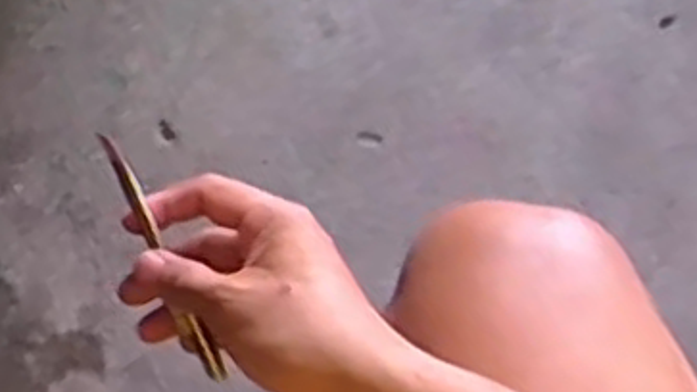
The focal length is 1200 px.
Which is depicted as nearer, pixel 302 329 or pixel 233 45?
pixel 302 329

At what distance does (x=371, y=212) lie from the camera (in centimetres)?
94.6

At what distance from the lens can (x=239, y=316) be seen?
530 millimetres

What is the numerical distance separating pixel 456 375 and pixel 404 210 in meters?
0.420

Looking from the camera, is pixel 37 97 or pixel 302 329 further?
pixel 37 97

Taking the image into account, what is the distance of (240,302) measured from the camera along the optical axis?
0.532 meters

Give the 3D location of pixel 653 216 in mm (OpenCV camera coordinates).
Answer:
(235, 17, 990)

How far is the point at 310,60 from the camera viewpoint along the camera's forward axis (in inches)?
37.82

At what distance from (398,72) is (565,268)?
0.374 metres

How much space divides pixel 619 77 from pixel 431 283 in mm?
442

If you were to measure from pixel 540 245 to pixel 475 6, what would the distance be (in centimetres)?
42.4

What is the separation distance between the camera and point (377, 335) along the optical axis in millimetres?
541

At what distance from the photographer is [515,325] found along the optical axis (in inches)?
23.38

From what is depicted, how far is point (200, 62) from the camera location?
0.948 metres

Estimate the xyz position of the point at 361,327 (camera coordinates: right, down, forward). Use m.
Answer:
(0.006, 0.058, 0.540)

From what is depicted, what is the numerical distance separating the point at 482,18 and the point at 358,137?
0.493 feet

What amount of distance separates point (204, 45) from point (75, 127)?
0.400 ft

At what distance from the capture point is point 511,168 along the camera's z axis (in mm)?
971

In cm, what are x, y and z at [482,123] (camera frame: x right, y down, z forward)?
(10.2, -5.5, 96.8)

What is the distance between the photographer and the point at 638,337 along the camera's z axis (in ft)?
2.050

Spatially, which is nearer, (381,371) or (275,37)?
(381,371)
